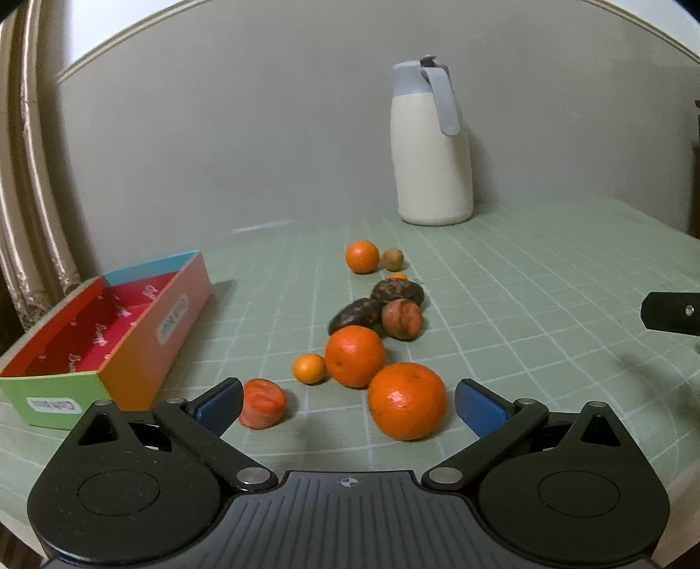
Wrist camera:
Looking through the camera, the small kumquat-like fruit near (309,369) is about 21.8 cm away.
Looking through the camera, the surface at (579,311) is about 24.5 cm away.
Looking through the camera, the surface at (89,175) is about 55.1 cm away.
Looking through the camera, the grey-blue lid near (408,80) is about 41.0 cm away.
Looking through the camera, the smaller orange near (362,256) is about 36.6 cm away.
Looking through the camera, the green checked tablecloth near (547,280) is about 30.4 cm away.
